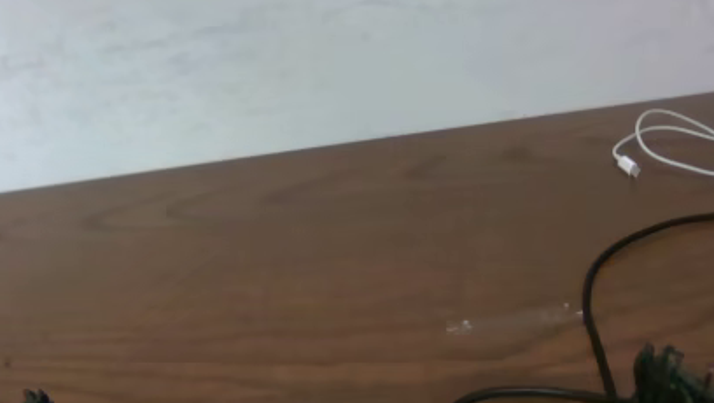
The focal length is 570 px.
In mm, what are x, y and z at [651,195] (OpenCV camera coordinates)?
(223, -4, 442)

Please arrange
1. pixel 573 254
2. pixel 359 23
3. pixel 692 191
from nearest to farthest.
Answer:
pixel 573 254
pixel 692 191
pixel 359 23

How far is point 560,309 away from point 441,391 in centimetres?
9.7

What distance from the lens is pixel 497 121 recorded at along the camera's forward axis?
607 millimetres

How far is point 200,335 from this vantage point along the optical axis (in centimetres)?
38.2

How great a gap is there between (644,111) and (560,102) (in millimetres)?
78

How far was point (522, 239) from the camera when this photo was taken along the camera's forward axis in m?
0.419

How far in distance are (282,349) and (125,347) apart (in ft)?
0.383

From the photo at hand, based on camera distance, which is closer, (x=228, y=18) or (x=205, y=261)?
(x=205, y=261)

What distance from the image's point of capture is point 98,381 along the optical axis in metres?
0.356

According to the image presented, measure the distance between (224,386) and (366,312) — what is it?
10.2 cm

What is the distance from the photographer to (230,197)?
1.832 ft

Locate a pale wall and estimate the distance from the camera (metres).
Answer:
[212, 20], 0.570 metres

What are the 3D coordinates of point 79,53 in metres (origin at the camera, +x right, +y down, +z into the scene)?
(-0.293, -0.156, 0.590)

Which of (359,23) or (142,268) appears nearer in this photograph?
(142,268)

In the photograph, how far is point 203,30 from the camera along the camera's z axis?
0.574 m

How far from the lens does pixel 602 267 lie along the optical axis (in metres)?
0.379

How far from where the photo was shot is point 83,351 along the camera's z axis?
386 mm
